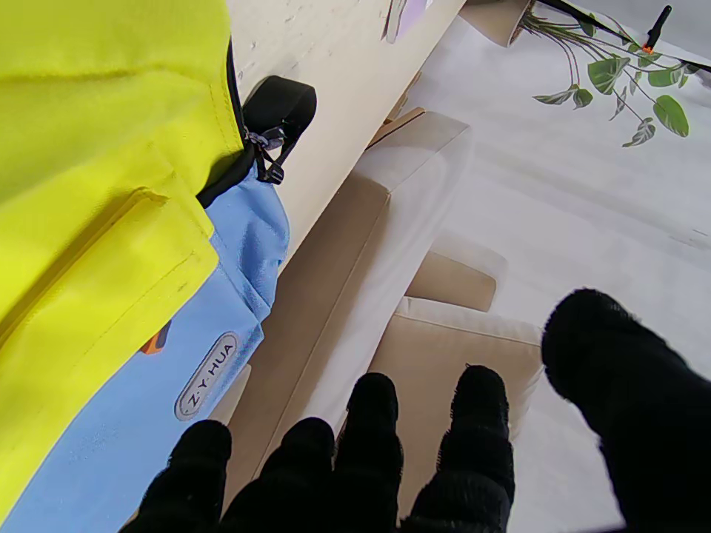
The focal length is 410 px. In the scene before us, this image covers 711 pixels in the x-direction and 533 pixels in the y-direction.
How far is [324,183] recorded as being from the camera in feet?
1.680

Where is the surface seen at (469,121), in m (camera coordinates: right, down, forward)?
(0.238, -0.301, 0.835)

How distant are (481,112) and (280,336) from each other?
0.629 meters

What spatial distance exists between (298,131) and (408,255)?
0.373 meters

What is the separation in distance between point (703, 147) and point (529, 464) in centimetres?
75.7

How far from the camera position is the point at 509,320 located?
584 millimetres

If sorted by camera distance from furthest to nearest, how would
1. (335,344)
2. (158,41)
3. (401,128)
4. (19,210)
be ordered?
(401,128) > (335,344) > (19,210) > (158,41)

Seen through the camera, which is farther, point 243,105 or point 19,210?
point 243,105

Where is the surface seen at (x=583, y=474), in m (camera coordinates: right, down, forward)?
(0.305, 0.278, 0.531)

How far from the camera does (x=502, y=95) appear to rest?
885 mm

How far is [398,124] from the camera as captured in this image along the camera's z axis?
0.805m

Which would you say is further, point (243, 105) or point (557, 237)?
point (557, 237)

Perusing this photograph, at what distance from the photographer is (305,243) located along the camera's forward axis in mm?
641

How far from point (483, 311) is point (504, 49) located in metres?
0.685

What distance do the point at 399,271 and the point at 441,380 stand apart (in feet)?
0.563

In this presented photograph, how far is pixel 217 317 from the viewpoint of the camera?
254 millimetres

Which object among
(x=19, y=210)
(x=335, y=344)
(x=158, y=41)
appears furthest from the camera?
(x=335, y=344)

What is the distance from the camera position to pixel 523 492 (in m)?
0.516

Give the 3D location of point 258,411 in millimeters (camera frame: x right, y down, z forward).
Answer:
(-130, 197, 550)

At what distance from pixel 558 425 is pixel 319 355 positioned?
342 mm

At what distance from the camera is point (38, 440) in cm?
16.4

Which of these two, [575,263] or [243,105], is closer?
[243,105]

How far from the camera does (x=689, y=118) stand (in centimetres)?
85.5
